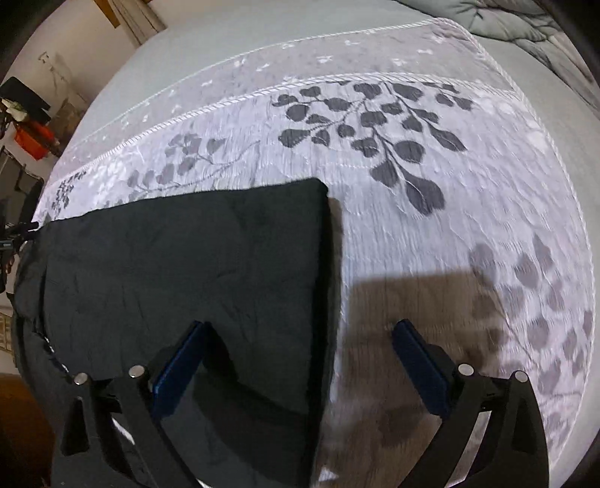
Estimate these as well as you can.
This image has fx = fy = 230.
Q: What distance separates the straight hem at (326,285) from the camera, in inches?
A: about 4.9 in
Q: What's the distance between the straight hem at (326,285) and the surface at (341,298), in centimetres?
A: about 1.1 cm
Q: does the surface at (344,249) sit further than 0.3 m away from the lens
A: no
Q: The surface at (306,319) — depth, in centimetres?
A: about 11.0 cm
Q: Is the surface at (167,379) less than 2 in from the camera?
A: no
